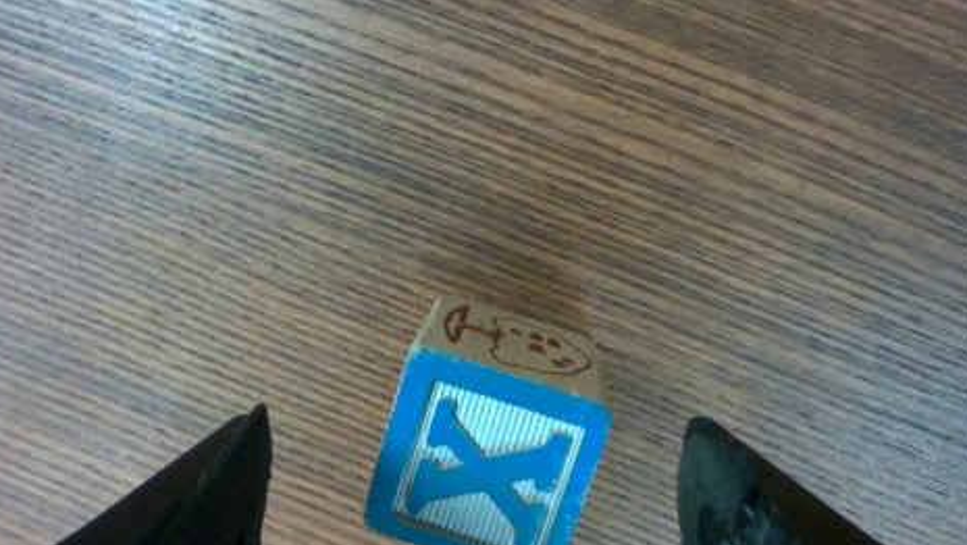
The cube at (495, 433) appears at a camera distance of 3 inches.
